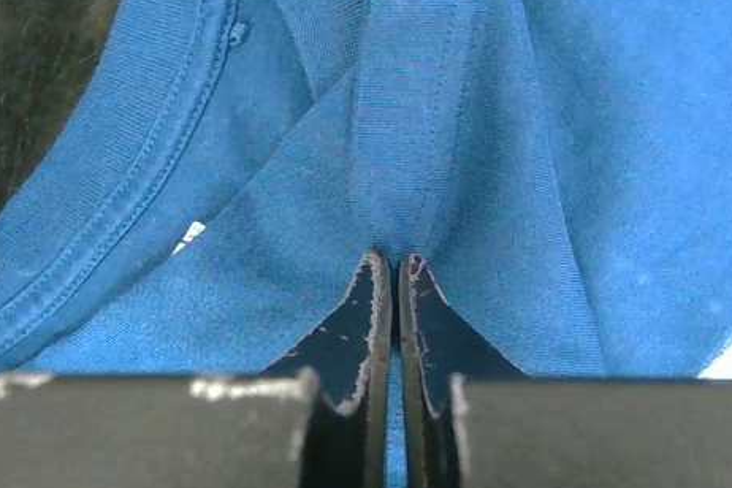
left or right of the jaws: the blue cloth @ (571, 51) Right for the blue cloth @ (571, 51).
Still short of the blue cloth @ (571, 51) after the jaws advance 25 millimeters straight ahead? Answer yes or no. yes
